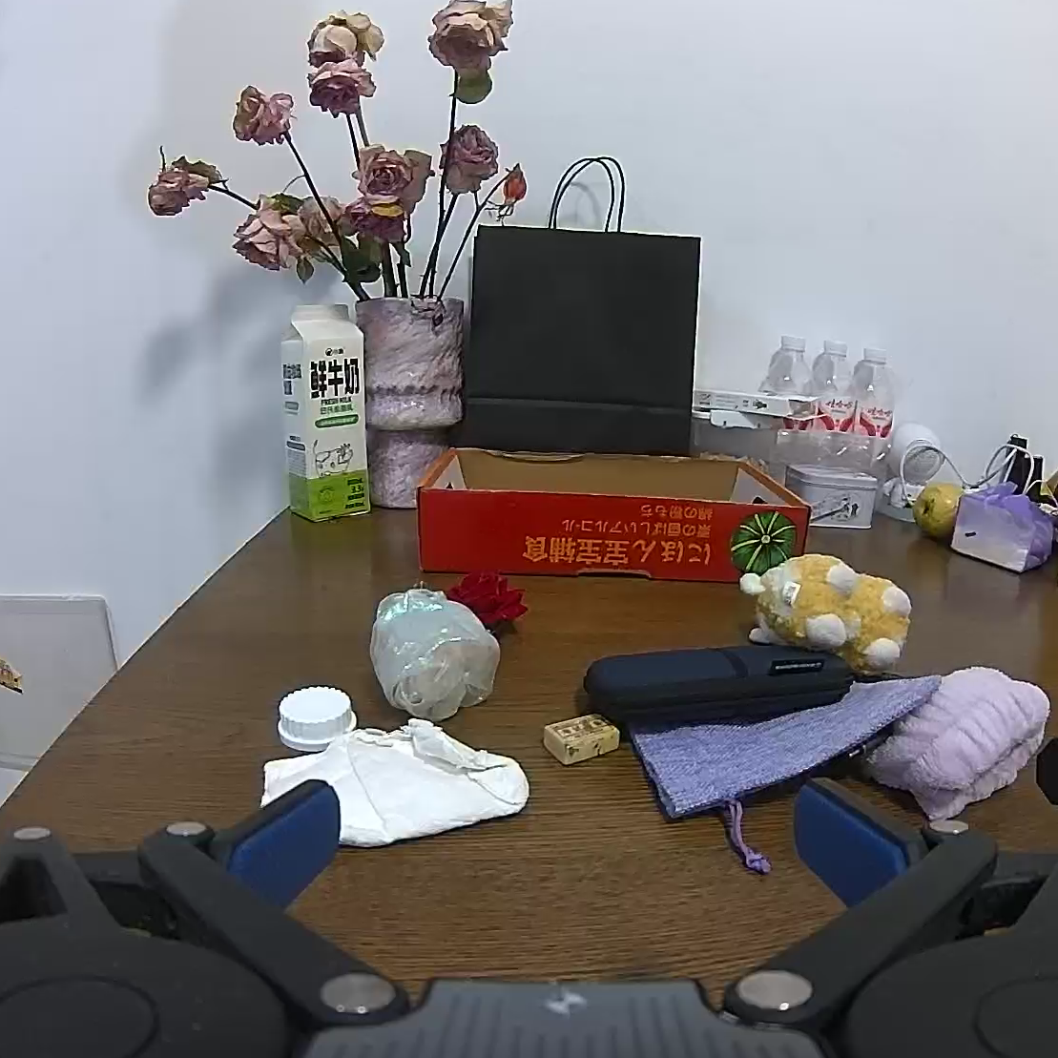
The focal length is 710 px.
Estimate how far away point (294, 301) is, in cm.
80.3
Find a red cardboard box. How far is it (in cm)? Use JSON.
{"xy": [685, 519], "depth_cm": 57.5}
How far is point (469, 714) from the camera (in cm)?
37.8
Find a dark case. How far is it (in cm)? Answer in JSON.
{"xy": [716, 682], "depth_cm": 34.9}
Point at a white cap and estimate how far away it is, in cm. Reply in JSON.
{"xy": [314, 716], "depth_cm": 33.4}
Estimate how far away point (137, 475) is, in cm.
85.9
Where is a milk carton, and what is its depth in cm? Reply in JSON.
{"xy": [324, 346], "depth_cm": 68.1}
